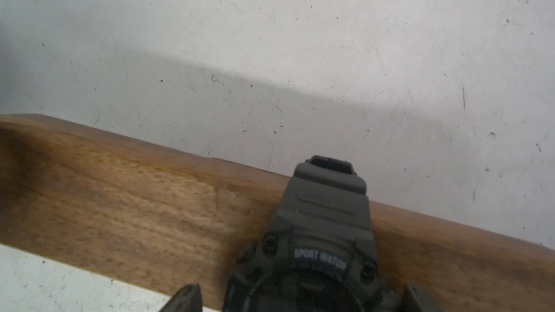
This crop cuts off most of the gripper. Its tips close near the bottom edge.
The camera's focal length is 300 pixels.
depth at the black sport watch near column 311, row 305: 86 mm
